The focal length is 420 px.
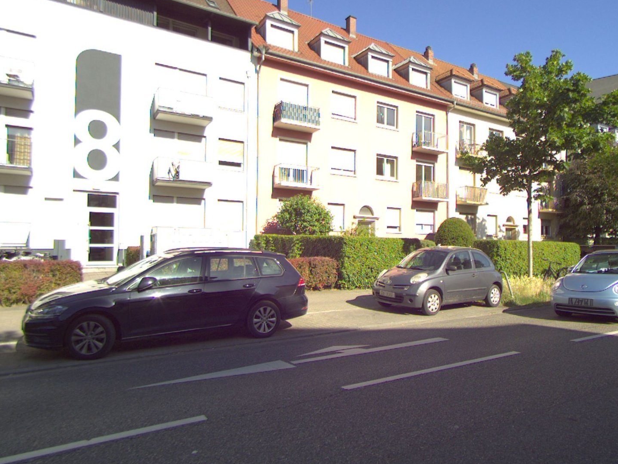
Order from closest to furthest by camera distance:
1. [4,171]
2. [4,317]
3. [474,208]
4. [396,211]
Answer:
[4,317]
[4,171]
[396,211]
[474,208]

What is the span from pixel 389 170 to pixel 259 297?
64.9ft

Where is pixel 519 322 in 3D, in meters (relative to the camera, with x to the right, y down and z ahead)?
(4.19, 1.74, 8.33)

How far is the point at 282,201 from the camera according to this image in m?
19.6

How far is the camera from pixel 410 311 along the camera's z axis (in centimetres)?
989

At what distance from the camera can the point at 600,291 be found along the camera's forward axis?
8616 millimetres

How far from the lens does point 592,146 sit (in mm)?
11384

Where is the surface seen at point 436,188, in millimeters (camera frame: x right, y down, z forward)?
(7891, -2578, 26109)

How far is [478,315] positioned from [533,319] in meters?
1.12

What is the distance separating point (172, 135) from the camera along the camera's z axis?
62.1ft

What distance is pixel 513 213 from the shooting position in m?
31.2

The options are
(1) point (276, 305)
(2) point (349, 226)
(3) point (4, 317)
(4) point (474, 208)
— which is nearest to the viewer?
(1) point (276, 305)

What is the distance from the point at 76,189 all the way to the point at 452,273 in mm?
14610

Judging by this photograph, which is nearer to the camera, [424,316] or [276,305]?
[276,305]

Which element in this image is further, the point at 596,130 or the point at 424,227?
the point at 424,227

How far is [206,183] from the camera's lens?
60.4 ft

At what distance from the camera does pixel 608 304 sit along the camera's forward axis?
27.8 ft

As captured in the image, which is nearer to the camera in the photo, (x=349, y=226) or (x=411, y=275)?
(x=411, y=275)

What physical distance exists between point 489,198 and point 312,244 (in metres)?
19.3

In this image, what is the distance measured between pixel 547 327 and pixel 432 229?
1960 centimetres

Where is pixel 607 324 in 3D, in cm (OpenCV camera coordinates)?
(577, 171, 806)

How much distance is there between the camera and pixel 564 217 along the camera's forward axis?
31.9 metres

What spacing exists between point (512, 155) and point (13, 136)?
17965 millimetres
